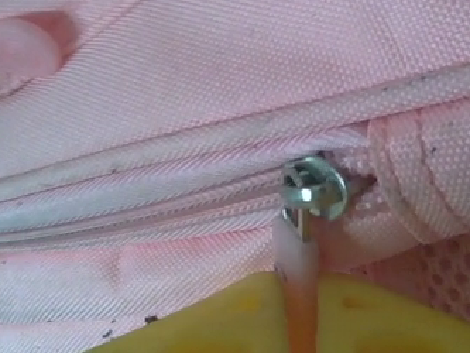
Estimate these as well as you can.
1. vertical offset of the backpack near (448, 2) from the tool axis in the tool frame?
It's 4.9 cm up in the gripper's frame.
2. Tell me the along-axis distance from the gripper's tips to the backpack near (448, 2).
Around 0.9 cm forward.
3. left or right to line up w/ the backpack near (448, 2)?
It's right for the backpack near (448, 2).
